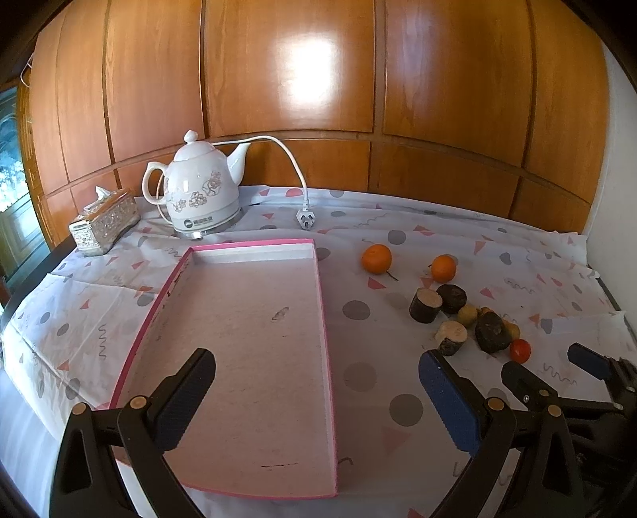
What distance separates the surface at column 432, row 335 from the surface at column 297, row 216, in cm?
About 29.6 cm.

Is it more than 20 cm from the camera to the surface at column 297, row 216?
Yep.

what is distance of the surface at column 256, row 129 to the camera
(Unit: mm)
Approximately 448 mm.

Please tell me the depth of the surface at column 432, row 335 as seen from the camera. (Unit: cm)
Somewhere near 24.0 cm.

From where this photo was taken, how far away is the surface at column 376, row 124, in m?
Roughly 0.423 m from the viewpoint.

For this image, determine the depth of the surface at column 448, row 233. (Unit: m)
I'd say 0.422 m.

